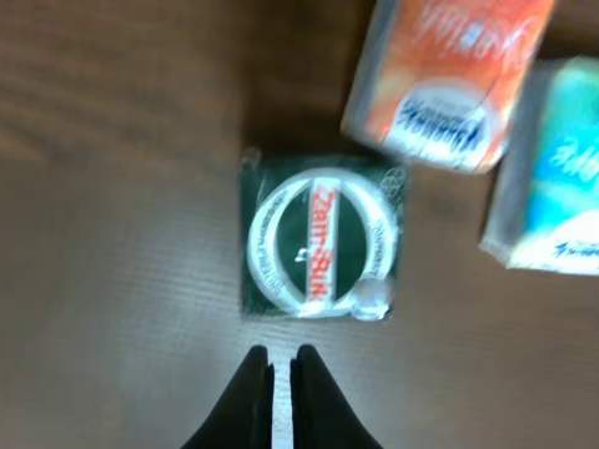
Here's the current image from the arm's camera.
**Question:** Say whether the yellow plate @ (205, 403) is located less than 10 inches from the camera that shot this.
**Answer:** I'd need a view that shows the yellow plate, and this one doesn't.

**Question:** Find a green packet. Give the pixel, then the depth in inches.
**Answer:** (321, 237), 6.0 inches

